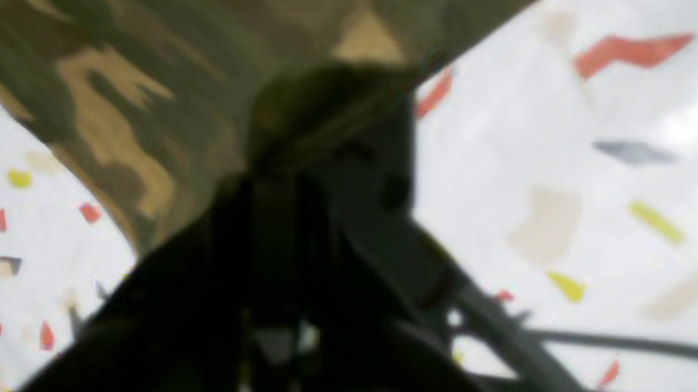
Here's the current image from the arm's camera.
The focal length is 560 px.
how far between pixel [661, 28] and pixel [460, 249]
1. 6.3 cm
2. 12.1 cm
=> 1
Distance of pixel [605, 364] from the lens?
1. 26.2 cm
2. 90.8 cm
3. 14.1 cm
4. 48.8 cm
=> 3
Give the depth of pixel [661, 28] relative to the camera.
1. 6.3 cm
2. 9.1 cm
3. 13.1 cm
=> 3
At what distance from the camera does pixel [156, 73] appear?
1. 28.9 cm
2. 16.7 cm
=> 2
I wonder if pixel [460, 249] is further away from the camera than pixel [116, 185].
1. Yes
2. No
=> 2
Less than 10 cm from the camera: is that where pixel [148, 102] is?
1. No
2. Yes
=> 1
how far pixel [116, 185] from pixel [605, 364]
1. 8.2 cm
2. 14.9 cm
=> 2
